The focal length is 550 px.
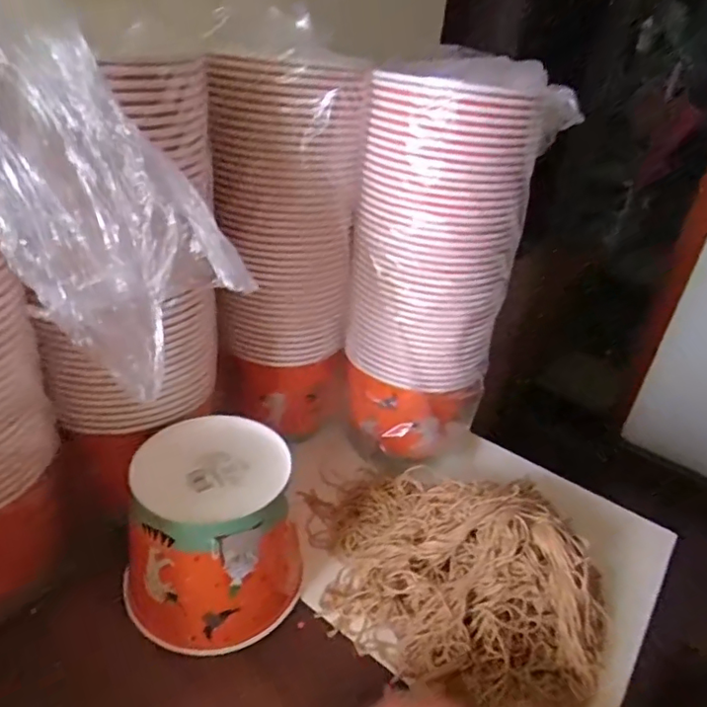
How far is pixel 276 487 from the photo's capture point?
1.473 ft

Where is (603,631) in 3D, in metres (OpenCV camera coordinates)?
(0.218, 0.242, 0.481)

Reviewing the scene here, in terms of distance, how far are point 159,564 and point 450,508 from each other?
0.894 feet

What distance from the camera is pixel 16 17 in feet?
1.050

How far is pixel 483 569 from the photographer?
47.8 centimetres

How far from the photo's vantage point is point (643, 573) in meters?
0.621

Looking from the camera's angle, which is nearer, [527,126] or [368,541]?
[527,126]

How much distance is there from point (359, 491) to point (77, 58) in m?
0.463

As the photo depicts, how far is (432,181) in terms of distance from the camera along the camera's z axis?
1.598ft

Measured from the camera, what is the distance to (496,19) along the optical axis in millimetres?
716

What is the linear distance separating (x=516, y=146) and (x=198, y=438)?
37.7 centimetres

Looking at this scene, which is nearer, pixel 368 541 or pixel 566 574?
pixel 566 574

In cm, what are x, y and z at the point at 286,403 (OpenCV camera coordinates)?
(-7.8, 5.8, 64.7)

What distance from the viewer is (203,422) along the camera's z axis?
512 millimetres

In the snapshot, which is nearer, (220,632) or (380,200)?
(220,632)

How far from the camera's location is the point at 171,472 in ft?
1.517

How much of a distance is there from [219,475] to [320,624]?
0.164m

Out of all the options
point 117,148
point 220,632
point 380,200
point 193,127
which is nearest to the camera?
point 117,148

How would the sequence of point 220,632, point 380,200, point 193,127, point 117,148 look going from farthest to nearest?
point 380,200 > point 220,632 > point 193,127 > point 117,148

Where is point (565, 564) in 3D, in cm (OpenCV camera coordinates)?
(18.5, 18.4, 48.3)

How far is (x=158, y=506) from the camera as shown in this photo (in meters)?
0.421

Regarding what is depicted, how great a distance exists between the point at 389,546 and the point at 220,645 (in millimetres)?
172

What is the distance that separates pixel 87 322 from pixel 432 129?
1.034ft
